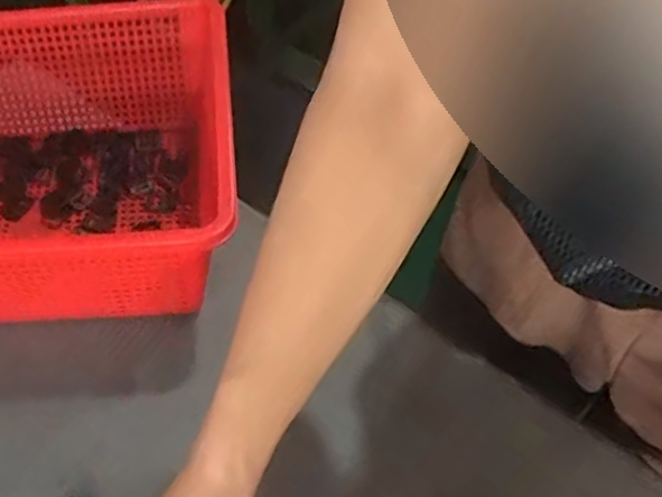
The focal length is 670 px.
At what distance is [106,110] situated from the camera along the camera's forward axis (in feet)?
2.263

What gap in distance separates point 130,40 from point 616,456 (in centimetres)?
54.5

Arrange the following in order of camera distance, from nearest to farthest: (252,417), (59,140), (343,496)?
(252,417), (343,496), (59,140)

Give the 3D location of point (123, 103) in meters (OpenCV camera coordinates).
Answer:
(-0.216, -0.149, 0.690)

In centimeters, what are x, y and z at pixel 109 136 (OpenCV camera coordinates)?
(-23.4, -11.8, 69.3)

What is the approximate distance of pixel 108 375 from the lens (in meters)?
0.516

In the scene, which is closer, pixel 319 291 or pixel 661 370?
pixel 319 291

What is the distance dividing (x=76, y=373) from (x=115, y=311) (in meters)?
0.061

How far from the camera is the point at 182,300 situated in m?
0.538

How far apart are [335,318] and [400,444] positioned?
183mm

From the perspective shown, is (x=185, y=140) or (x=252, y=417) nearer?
(x=252, y=417)

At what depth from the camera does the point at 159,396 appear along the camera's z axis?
20.00 inches

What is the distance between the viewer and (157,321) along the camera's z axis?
0.549 m

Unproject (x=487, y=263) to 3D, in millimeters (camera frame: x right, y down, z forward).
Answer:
(120, 15, 572)

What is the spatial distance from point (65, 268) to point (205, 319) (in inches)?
5.14

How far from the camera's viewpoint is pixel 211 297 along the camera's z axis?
55.9 centimetres

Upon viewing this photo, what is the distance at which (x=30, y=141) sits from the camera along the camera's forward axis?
68.1cm

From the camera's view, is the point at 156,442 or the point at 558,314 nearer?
the point at 156,442

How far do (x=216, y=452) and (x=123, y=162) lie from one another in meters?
0.419

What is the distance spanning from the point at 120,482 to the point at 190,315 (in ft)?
0.508

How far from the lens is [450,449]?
49.9cm

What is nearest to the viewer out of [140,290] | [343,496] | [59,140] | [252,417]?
[252,417]

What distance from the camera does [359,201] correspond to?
34.3cm
